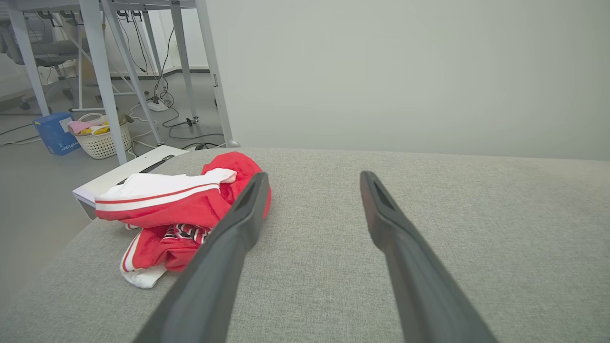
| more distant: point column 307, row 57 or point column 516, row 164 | point column 307, row 57 |
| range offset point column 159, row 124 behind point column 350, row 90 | 92.2 cm |
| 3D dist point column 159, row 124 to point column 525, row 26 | 178.9 cm |
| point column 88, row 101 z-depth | 185.6 cm |
